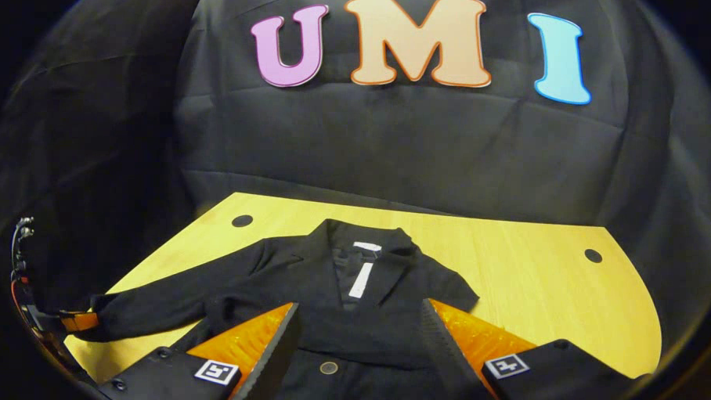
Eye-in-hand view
Seen from the camera, the black booth cloth at pixel x=407, y=146 lies at a depth of 67cm.
Seen from the camera, pixel x=409, y=347 lies at a depth of 26cm.
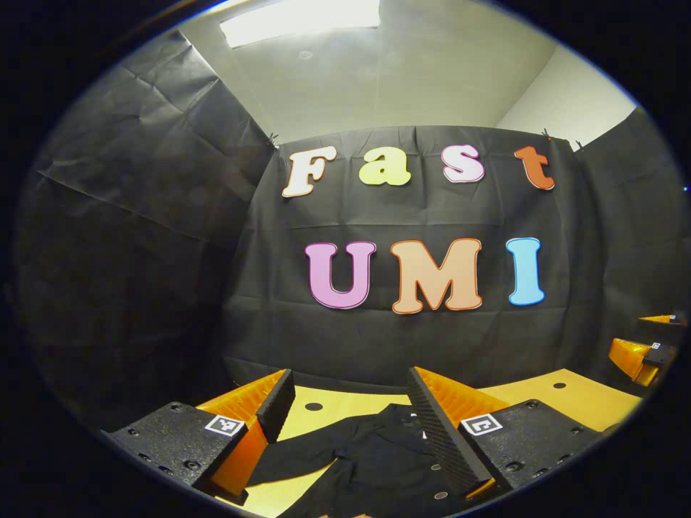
Seen from the camera, pixel x=373, y=296 lies at a depth of 82cm.
Seen from the camera, pixel x=273, y=232 lies at a depth of 104cm.
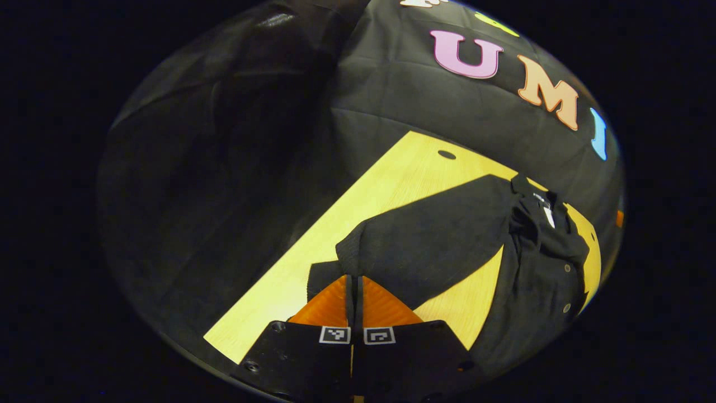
Seen from the camera, pixel x=438, y=201 lies at a depth of 25cm.
Seen from the camera, the sleeve at pixel x=430, y=235 lies at a depth of 20cm.
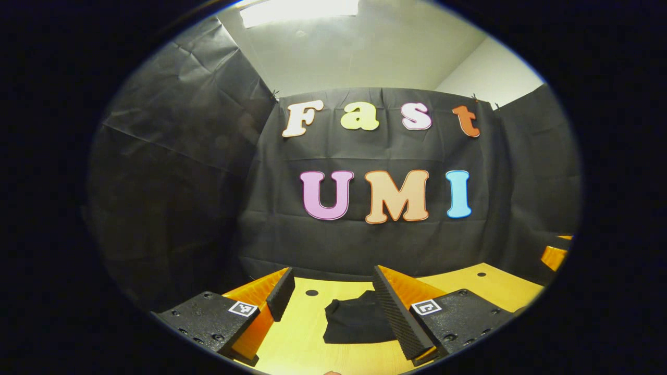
Seen from the camera, pixel x=440, y=128 lies at a depth of 75cm.
Seen from the camera, pixel x=247, y=161 lies at a depth of 90cm.
